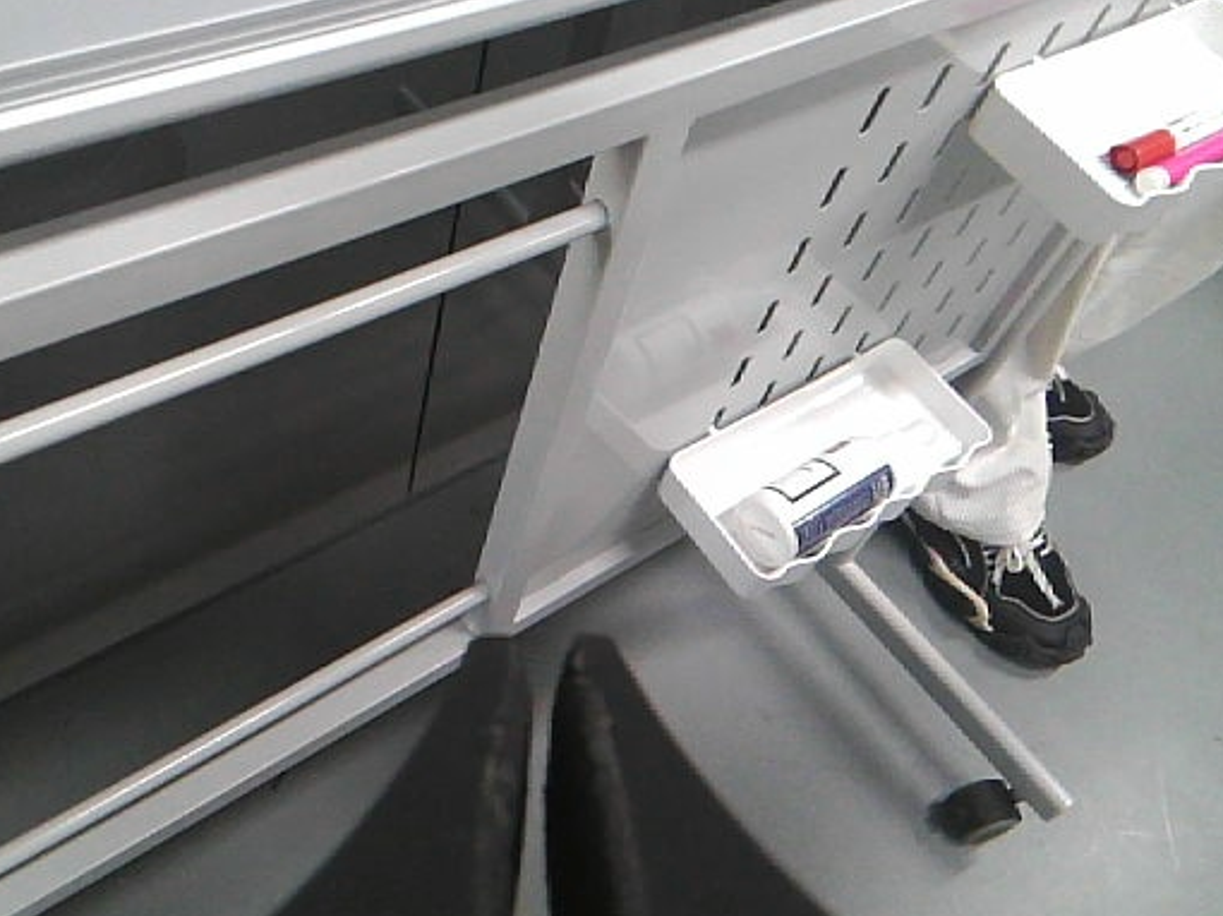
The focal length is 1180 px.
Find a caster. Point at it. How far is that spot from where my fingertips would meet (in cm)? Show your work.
Where the fingertips would meet: at (544, 722), depth ≈ 11.6 cm
Caster: at (972, 811), depth ≈ 104.7 cm
Forward = object depth − fingertip depth = 104.7 − 11.6 = 93.1 cm
Right of the fingertips ≈ 37.3 cm
Down from the fingertips ≈ 34.1 cm
Distance = √(forward² + right² + down²) = √(93.1² + 37.3² + 34.1²) = 105.9 cm
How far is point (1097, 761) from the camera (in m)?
1.156
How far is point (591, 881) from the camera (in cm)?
8.4
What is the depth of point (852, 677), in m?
1.152
